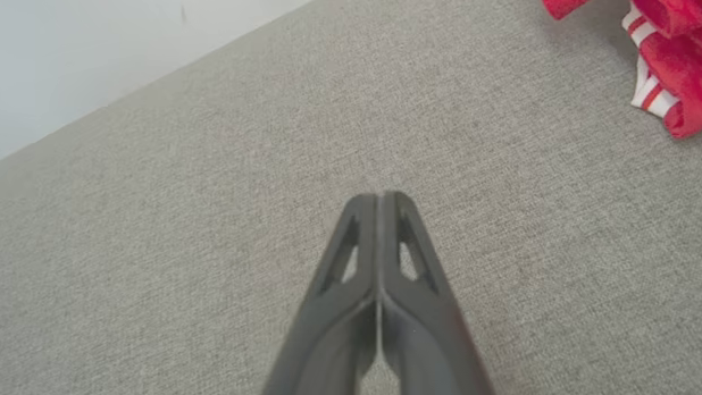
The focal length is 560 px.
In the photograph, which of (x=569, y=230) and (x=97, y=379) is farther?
(x=97, y=379)

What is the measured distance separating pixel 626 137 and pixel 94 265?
248 millimetres

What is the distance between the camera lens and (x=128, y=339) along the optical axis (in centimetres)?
23.8

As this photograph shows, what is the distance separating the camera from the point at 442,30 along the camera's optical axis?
30.5cm

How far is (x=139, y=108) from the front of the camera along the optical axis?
1.390 feet

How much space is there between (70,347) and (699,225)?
251 mm

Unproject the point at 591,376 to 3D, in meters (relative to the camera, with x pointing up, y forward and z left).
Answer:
(-0.051, 0.155, -0.069)

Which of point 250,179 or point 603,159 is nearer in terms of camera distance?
point 603,159

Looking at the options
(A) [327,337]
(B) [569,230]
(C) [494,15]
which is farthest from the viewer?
(C) [494,15]

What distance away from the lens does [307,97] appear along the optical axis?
31.3cm

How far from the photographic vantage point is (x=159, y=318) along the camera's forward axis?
0.24 metres

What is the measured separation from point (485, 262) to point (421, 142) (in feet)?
0.23

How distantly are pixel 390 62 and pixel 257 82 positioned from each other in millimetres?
99

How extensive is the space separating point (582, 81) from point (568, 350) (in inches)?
4.72

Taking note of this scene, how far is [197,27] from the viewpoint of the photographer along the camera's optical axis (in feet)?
2.06

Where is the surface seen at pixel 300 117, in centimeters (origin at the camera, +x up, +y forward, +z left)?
(4.3, 29.9, 2.6)

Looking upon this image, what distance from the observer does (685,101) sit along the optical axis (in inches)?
7.05

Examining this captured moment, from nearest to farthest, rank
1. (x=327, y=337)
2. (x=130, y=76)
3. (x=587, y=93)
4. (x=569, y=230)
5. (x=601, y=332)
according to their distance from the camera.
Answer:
(x=327, y=337)
(x=601, y=332)
(x=569, y=230)
(x=587, y=93)
(x=130, y=76)

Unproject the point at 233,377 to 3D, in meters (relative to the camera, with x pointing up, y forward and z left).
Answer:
(-0.064, 0.205, 0.042)

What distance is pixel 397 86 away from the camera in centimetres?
28.1

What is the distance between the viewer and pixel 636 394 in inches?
5.79

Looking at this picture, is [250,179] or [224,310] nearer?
[224,310]

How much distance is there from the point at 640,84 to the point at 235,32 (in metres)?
0.51
